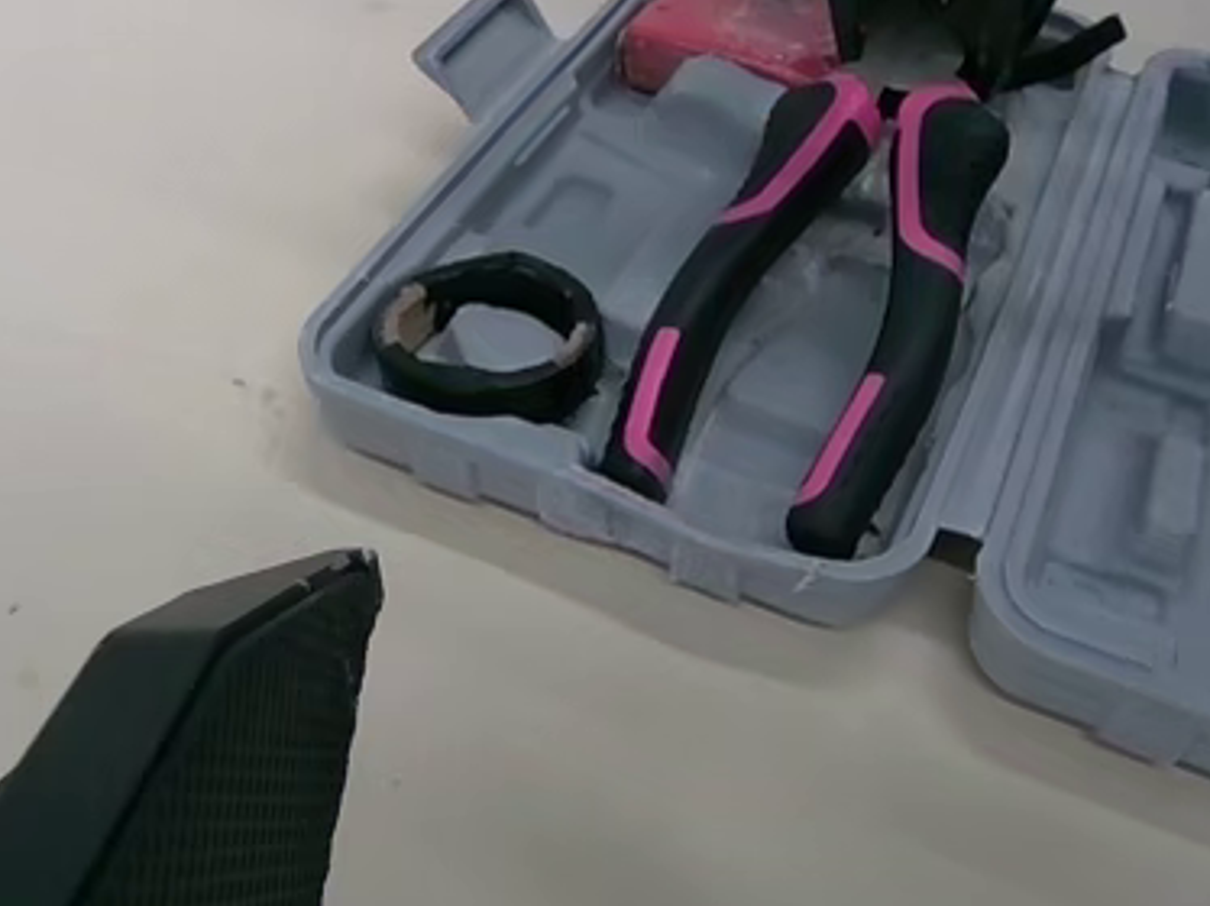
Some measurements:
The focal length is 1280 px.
(1) Looking at the picture, what's the actual width of the black tape roll seen at (x=522, y=286)?
Solution: Roughly 4.2 centimeters
